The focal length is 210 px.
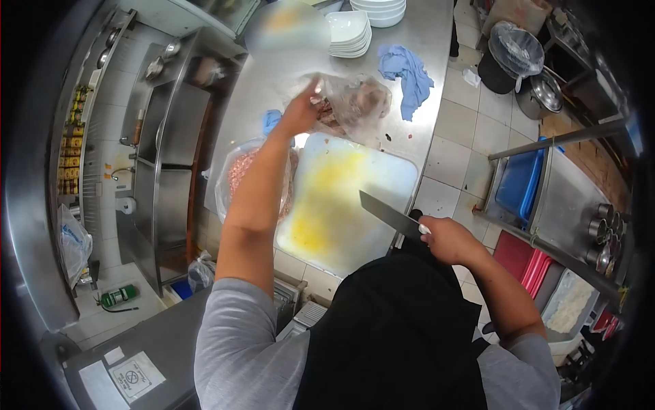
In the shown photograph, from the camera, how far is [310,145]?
0.614 meters

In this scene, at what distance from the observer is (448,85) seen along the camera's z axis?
115.3 centimetres

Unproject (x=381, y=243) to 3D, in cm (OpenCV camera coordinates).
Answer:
(15.1, 10.7, 57.3)

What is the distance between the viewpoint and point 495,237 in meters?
1.150

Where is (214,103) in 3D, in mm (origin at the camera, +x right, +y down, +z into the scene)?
(-978, -885, 1464)

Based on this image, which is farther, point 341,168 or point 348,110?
point 341,168

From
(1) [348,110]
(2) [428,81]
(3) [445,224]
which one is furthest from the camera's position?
(2) [428,81]

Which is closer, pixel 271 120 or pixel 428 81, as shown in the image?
pixel 428 81

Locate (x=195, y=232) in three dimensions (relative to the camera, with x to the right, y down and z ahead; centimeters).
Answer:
(-144.6, 29.4, 197.1)

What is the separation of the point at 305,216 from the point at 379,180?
24.6cm

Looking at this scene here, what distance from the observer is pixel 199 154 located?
163.9cm

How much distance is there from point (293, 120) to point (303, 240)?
36.2 cm

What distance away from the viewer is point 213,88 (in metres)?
1.369

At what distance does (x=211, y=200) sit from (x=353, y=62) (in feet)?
2.527

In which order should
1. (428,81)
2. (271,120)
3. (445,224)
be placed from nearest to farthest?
(445,224) < (428,81) < (271,120)

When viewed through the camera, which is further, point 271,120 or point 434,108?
point 271,120

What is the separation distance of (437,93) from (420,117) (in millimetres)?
105

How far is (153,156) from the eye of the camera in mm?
1236

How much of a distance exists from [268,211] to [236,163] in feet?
1.240

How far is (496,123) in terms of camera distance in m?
1.060

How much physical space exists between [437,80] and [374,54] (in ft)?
0.709

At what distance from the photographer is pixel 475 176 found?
118.4cm

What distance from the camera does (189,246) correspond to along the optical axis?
6.189 feet
